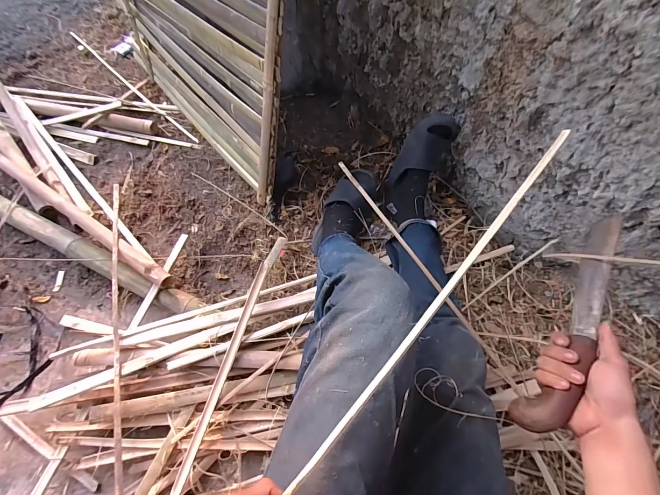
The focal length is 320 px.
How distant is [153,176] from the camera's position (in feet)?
3.606

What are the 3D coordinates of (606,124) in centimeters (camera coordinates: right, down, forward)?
(53.6, -23.9, 61.8)

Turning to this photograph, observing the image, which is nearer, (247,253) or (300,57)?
(247,253)

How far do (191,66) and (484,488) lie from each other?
1239 millimetres

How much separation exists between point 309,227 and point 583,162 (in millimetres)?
669

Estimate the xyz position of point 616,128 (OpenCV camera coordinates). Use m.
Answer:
(0.550, -0.228, 0.611)

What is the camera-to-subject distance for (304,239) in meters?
0.948

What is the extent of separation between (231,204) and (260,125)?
28.4 cm

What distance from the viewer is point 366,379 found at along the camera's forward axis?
33.0cm

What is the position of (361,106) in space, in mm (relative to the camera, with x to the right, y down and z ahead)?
(105, -472, 1071)

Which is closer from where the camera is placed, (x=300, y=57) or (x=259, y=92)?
(x=259, y=92)

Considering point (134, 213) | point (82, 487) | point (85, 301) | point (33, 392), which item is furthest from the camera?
point (134, 213)

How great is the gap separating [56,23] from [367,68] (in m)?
1.560

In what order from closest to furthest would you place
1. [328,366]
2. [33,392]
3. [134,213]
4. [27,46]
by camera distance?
[328,366], [33,392], [134,213], [27,46]

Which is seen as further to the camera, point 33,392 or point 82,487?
point 33,392

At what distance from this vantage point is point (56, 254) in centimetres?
97.7

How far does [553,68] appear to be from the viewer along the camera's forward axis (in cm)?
62.2

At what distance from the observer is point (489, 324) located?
31.60 inches

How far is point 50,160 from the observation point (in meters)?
1.107

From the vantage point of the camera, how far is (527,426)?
386 millimetres

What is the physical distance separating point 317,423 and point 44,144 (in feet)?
4.626

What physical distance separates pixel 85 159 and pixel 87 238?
0.365 meters

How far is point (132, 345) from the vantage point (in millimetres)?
743
